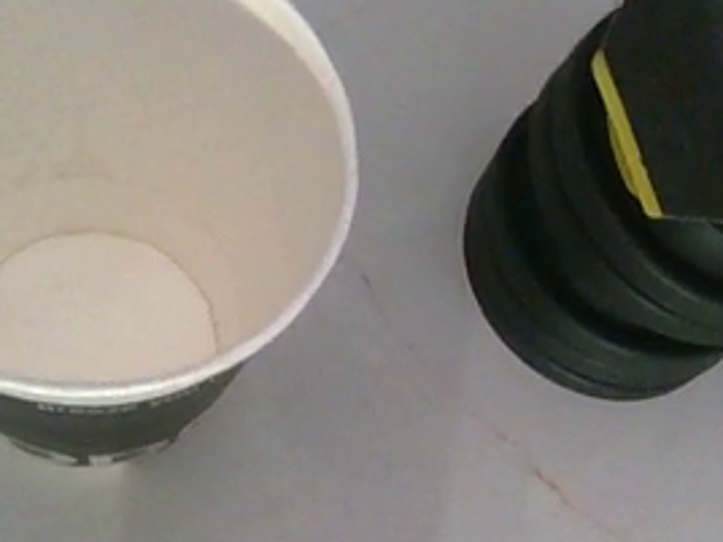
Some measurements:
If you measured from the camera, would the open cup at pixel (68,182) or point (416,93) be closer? the open cup at pixel (68,182)
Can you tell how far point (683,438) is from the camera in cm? ~30.2 centimeters
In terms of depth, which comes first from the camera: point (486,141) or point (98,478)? point (98,478)
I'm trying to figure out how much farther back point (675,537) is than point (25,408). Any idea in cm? ~10.9 centimeters
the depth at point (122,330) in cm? ~27.8 centimeters
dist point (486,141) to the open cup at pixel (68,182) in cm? ~12.8 centimeters
